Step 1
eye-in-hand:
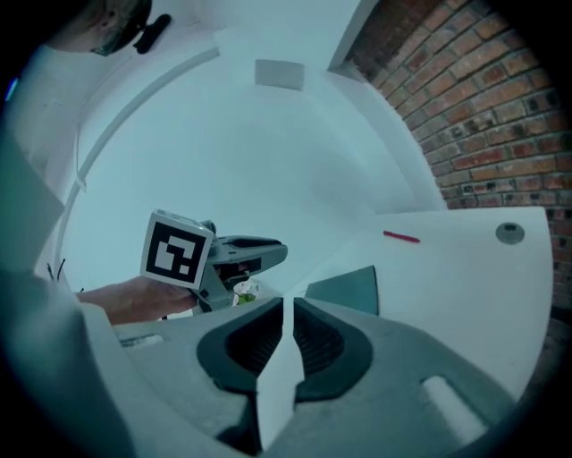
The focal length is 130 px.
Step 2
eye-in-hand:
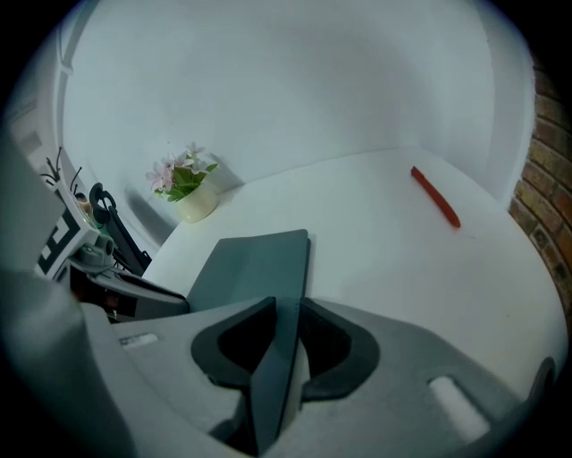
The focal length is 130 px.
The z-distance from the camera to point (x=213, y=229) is 27.9cm.
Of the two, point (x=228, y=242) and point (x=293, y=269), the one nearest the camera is point (x=293, y=269).
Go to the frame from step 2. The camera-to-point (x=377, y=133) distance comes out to 26.4cm.
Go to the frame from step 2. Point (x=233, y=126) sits 30.3cm from the camera.
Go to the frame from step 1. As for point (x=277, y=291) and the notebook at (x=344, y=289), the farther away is point (x=277, y=291).
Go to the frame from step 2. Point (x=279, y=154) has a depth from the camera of 34.7cm.
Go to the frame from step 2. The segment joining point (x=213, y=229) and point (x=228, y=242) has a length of 12.2cm.
